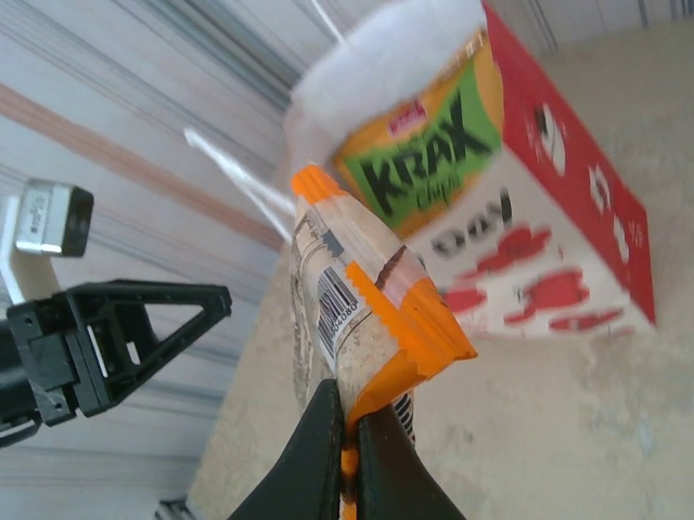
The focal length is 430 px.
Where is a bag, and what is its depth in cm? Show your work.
Position in the image: (457, 141)
Edge pixels: (348, 35), (594, 333)
Size in the image = √((594 − 348)² + (333 − 35)²) = 386 px
Actual size ≈ 29.7 cm
Distance = focal length × actual size ÷ size in the image = 430 × 29.7 ÷ 386 = 33.1 cm
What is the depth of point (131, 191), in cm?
62.0
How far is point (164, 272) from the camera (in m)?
0.665
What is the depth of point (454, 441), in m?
0.410
